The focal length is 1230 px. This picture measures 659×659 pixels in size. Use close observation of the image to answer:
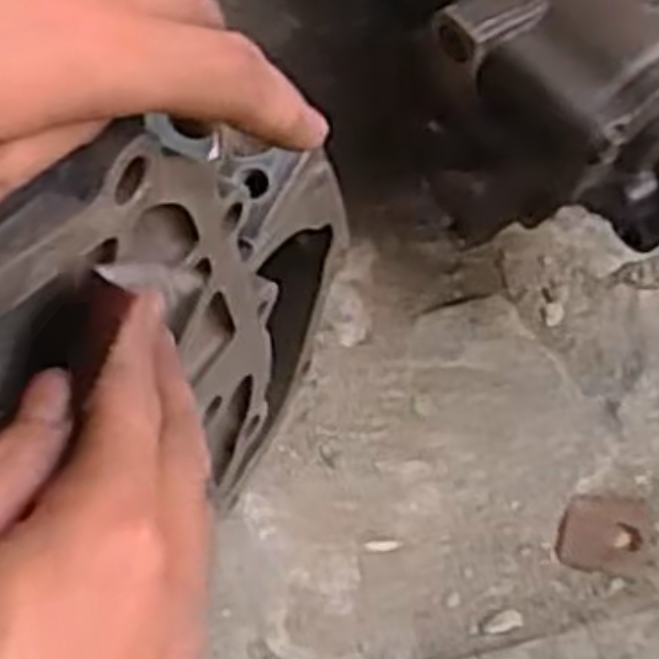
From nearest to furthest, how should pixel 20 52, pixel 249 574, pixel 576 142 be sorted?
pixel 20 52
pixel 576 142
pixel 249 574

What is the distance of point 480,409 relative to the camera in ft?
2.160

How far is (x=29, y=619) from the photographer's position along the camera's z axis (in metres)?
0.215

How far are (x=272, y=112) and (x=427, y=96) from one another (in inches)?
13.13

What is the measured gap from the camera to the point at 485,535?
0.650 m

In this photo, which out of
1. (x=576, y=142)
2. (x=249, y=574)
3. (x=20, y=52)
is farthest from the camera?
(x=249, y=574)

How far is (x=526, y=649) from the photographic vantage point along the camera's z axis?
63.0 cm

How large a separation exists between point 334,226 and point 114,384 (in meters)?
0.296

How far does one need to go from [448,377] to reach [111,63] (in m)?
0.444

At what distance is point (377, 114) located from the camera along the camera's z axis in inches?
27.54

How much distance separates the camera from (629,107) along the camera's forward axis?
54.1 cm

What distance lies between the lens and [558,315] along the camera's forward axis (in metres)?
0.662

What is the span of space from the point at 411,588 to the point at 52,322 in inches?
15.63

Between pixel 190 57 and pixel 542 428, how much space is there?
44.2cm

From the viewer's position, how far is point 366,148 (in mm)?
701

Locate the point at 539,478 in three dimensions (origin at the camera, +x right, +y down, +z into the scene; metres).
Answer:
(0.106, 0.075, 0.654)

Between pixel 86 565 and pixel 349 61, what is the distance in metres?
0.515

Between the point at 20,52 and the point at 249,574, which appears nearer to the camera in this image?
the point at 20,52

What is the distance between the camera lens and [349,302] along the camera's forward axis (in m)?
0.652

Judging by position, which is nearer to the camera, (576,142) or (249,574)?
(576,142)

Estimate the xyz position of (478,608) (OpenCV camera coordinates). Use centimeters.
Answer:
(7.3, 13.9, 64.4)

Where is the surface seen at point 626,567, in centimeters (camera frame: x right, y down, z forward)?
(14.7, 11.8, 65.1)
